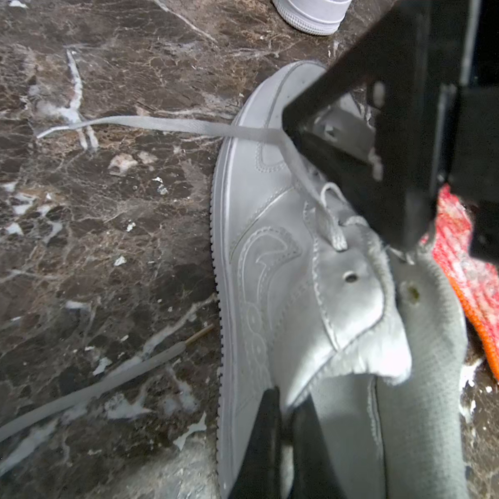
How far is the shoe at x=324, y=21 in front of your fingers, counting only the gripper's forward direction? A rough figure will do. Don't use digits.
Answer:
twenty-six centimetres
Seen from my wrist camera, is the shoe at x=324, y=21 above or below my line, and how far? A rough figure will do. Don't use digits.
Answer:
up by fourteen centimetres
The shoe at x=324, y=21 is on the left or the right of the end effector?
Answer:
right
